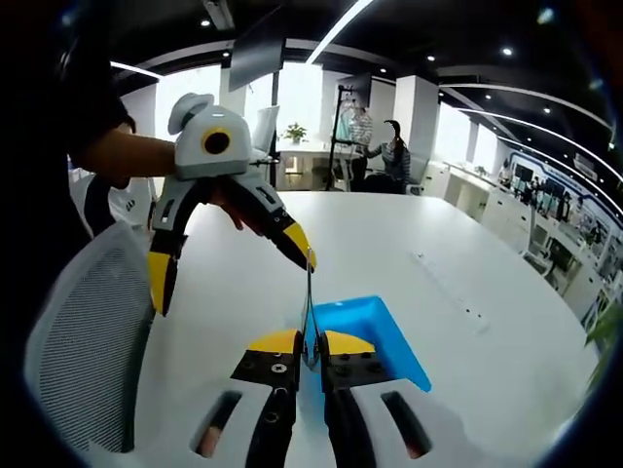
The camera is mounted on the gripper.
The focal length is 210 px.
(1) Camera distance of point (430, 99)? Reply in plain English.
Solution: The camera sees point (430, 99) at a depth of 312.9 centimeters.
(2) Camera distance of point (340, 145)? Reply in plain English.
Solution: The camera sees point (340, 145) at a depth of 211.8 centimeters.
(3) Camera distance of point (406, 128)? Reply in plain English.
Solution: The camera sees point (406, 128) at a depth of 351.2 centimeters.
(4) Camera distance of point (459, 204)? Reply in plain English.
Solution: The camera sees point (459, 204) at a depth of 263.5 centimeters.
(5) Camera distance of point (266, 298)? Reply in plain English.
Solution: The camera sees point (266, 298) at a depth of 33.8 centimeters.
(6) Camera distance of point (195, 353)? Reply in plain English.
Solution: The camera sees point (195, 353) at a depth of 22.5 centimeters.
